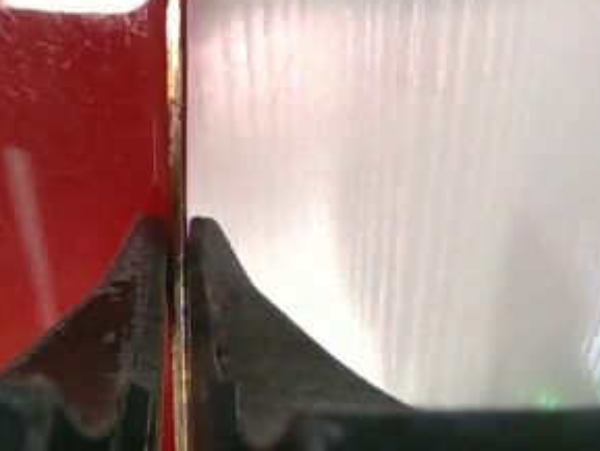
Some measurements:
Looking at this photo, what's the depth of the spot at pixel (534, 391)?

roughly 25.7 cm

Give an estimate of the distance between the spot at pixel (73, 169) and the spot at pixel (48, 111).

roughly 1.4 cm

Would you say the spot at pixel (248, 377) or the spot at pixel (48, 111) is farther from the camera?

the spot at pixel (48, 111)

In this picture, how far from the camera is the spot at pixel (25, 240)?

roughly 18.1 cm

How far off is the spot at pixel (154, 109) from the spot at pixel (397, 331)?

roughly 10.5 cm

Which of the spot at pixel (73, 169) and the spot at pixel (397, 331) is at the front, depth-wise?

the spot at pixel (73, 169)

